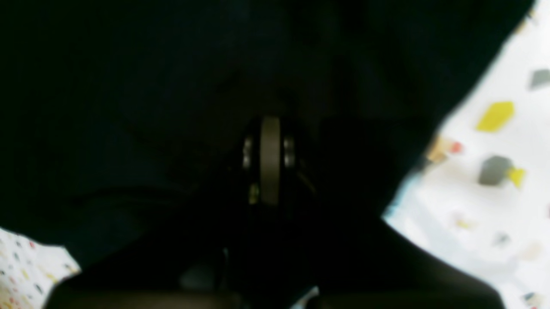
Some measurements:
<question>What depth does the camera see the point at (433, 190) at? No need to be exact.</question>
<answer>101 mm</answer>
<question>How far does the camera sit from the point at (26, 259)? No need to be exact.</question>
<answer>191 mm</answer>
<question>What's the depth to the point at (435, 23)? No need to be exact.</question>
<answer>87 mm</answer>
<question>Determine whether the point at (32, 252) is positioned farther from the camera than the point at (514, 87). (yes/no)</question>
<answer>yes</answer>
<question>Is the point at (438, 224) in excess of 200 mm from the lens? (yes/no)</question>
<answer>no</answer>
